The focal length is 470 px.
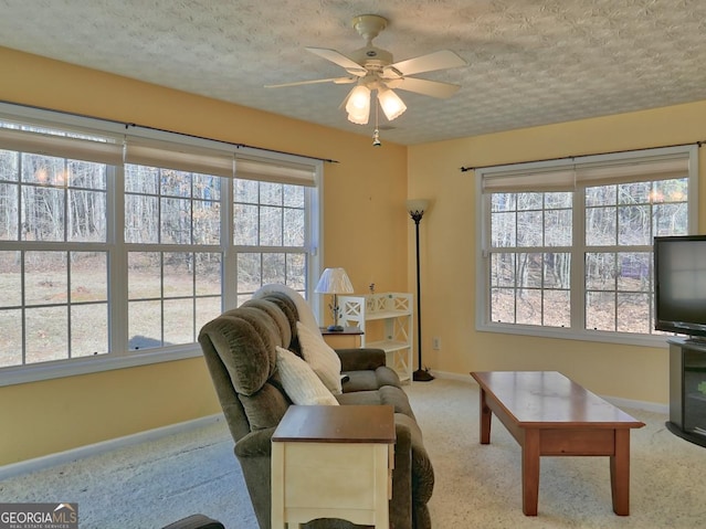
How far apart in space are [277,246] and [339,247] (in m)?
0.71

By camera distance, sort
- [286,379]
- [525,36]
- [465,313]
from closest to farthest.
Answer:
[286,379]
[525,36]
[465,313]

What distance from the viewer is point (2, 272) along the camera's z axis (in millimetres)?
2737

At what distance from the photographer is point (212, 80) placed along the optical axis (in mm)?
3163

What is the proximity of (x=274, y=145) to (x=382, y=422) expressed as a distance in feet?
9.79

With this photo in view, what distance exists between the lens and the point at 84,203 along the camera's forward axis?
3.03 metres

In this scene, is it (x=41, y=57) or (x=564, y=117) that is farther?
(x=564, y=117)

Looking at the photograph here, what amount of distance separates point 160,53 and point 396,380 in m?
2.44

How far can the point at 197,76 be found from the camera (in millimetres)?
3107

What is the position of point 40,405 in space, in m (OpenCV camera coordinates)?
(-1.87, 0.84, 2.81)

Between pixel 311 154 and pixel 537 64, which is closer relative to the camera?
pixel 537 64

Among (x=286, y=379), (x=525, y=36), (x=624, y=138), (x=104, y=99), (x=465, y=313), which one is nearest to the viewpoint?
(x=286, y=379)

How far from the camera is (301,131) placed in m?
4.20

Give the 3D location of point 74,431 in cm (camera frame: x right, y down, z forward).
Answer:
(-174, 104, 294)

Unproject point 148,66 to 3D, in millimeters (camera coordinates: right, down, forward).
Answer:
(-1277, -1235, 2941)

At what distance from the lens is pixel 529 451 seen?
2.29 m

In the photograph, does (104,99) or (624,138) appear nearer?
(104,99)

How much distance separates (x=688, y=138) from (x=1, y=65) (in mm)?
4727

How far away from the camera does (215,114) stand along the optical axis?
11.9 ft

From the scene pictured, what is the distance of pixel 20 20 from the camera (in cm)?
235

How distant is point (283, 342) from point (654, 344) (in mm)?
3140

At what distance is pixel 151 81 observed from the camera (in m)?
3.20

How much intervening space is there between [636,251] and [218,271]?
3.47 meters
